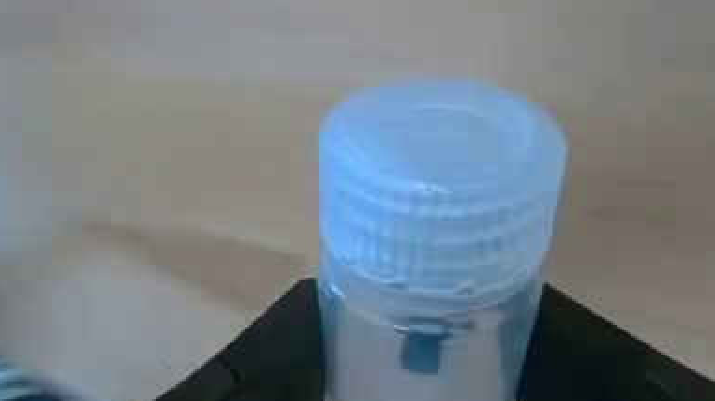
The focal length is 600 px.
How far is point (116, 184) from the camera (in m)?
0.198
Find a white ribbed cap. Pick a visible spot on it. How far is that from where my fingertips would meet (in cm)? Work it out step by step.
Where the fingertips would meet: pixel (419, 302), depth ≈ 10.9 cm
White ribbed cap: pixel (441, 182), depth ≈ 7.1 cm
Ahead = object depth − fingertip depth = 7.1 − 10.9 = -3.8 cm
Right of the fingertips ≈ -0.1 cm
Down from the fingertips ≈ -2.1 cm
Straight-line distance = √(ahead² + right² + down²) = √((-3.8)² + (-0.1)² + (-2.1)²) = 4.3 cm
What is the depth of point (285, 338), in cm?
8.0
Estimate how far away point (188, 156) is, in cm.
17.1
